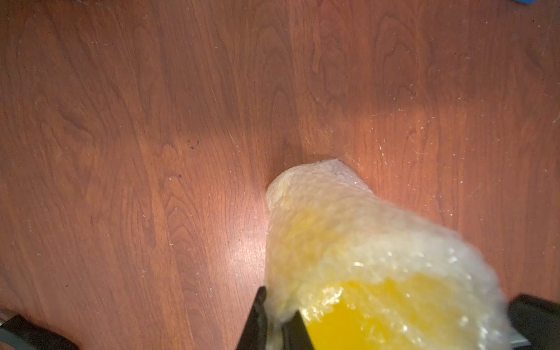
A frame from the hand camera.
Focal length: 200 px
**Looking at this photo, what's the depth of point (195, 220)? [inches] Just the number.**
9.2

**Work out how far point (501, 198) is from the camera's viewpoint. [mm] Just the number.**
260

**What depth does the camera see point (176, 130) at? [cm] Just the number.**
21.9

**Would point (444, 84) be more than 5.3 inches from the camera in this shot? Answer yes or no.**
Yes

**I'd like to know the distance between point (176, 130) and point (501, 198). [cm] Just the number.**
42.0

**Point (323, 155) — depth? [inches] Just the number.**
9.2

